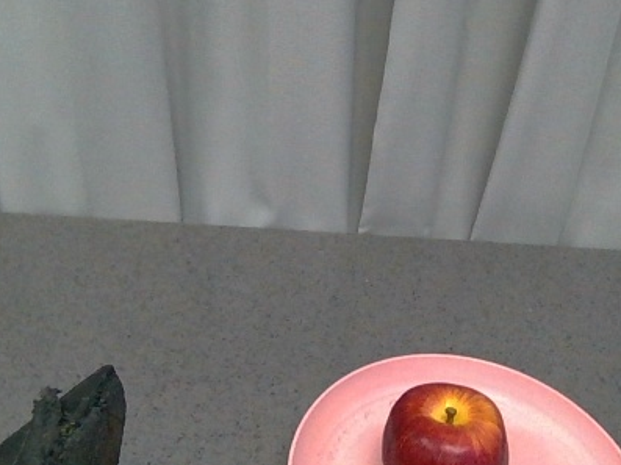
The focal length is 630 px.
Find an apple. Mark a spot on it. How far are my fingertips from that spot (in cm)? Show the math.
Where the fingertips would meet: at (382, 385), depth ≈ 10.2 cm
Apple: at (443, 431), depth ≈ 36.1 cm
Forward = object depth − fingertip depth = 36.1 − 10.2 = 25.9 cm
Right of the fingertips ≈ 6.2 cm
Down from the fingertips ≈ 7.4 cm
Total distance = √(forward² + right² + down²) = √(25.9² + 6.2² + 7.4²) = 27.6 cm
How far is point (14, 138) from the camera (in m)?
0.66
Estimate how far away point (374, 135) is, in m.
0.63
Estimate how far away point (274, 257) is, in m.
0.66
